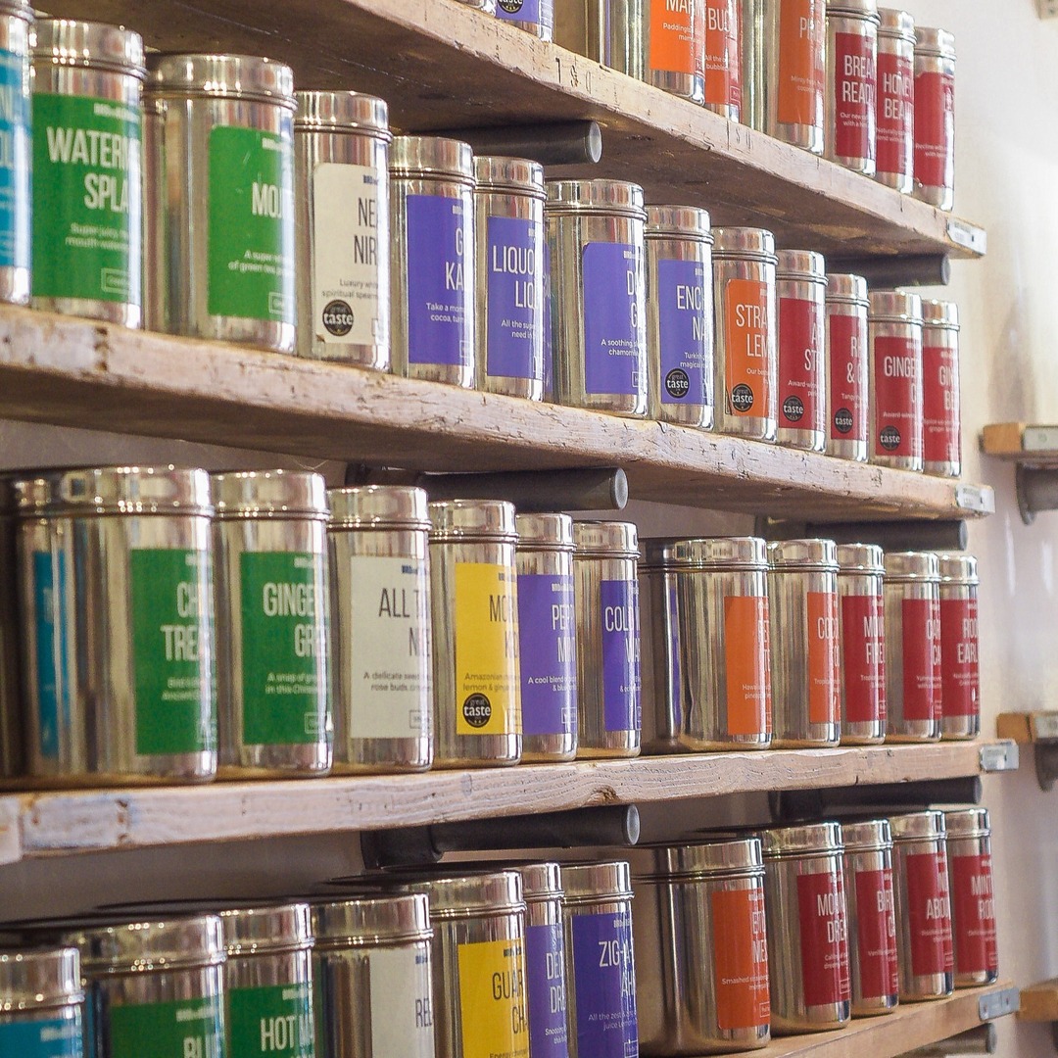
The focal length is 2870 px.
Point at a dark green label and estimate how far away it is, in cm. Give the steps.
Position in the image: (86, 198)
Endpoints: (79, 96), (94, 300)
Apparent size = √((94 - 79)² + (300 - 96)²) = 205 px
True size ≈ 13.4 cm
Distance from the camera = focal length · true size / apparent size = 2870 · 13.4 / 205 = 187.6 cm
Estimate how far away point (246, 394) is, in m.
1.97
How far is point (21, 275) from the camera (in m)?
1.81
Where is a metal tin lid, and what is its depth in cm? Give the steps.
Position in the image: (88, 45)
Endpoints: (30, 36), (143, 55)
Apparent size = √((143 - 30)² + (55 - 36)²) = 115 px
True size ≈ 7.5 cm
Distance from the camera = focal length · true size / apparent size = 2870 · 7.5 / 115 = 187.2 cm
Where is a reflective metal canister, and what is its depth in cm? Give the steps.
Position in the image: (120, 625)
Endpoints: (114, 466), (122, 781)
Apparent size = √((122 - 114)² + (781 - 466)²) = 315 px
True size ≈ 20.7 cm
Distance from the camera = focal length · true size / apparent size = 2870 · 20.7 / 315 = 188.6 cm
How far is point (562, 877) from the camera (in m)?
2.40
